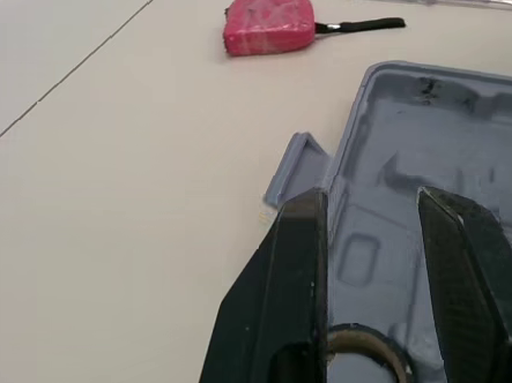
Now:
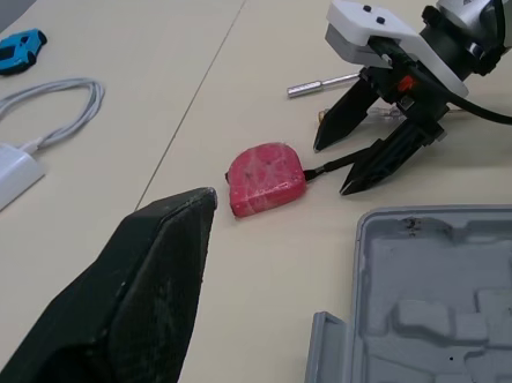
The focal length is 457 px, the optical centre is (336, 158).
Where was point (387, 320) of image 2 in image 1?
[379, 173]
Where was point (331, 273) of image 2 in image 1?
[322, 122]
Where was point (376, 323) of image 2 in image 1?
[365, 175]
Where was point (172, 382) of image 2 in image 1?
on the gripper
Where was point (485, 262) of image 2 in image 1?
[509, 139]
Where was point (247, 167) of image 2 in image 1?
[252, 5]
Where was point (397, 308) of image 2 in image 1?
[394, 158]
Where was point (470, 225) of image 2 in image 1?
[499, 99]
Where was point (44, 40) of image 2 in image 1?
out of view
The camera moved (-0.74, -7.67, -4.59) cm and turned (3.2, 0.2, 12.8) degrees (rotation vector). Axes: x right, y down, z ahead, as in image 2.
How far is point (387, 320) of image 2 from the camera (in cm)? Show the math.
Match in image 1: (379, 173)
Lens distortion: small
Corrected for the turn = (379, 173) rotated by (-3.2, -0.2, -12.8) degrees = (383, 189)
Shift in y = 189 - 320 = -131 px
Pixels from centre = 189 - 158 = 31 px
Depth = (focal length * move down - pixels from centre * move ahead) / shift = (457 * (-7.67) - 31 * (-4.59)) / (-131) = (-3505.19 - (-142.29)) / (-131) = -3362.9 / (-131) = 25.7 cm
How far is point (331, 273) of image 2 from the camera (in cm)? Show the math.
Match in image 1: (322, 122)
Lens distortion: small
Corrected for the turn = (322, 122) rotated by (-3.2, -0.2, -12.8) degrees = (316, 152)
Shift in y = 152 - 273 = -121 px
Pixels from centre = 152 - 158 = -6 px
Depth = (focal length * move down - pixels from centre * move ahead) / shift = (457 * (-7.67) - (-6) * (-4.59)) / (-121) = (-3505.19 - 27.54) / (-121) = -3532.73 / (-121) = 29.2 cm
